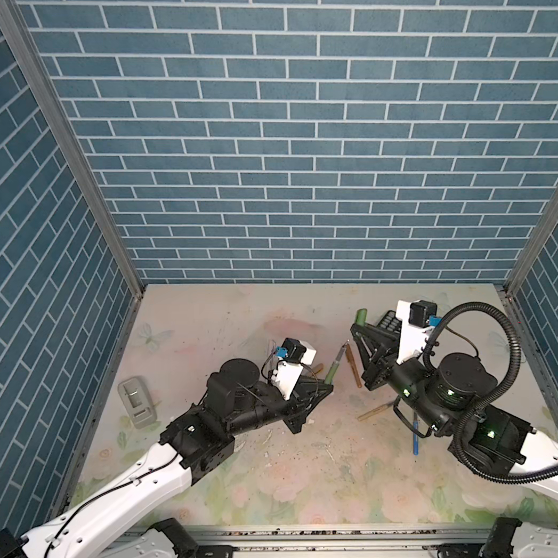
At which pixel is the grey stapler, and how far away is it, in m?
(134, 392), 0.969 m
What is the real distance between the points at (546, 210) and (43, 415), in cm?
131.7
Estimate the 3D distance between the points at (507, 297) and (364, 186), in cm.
62.0
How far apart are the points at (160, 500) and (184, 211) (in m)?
0.79
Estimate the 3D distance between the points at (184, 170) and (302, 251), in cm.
38.6
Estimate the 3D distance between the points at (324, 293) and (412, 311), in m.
0.71
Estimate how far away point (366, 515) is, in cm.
81.9
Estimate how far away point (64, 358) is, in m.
0.91
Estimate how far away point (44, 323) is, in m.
0.83
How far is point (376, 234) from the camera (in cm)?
111.9
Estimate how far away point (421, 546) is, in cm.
78.8
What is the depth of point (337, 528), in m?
0.82
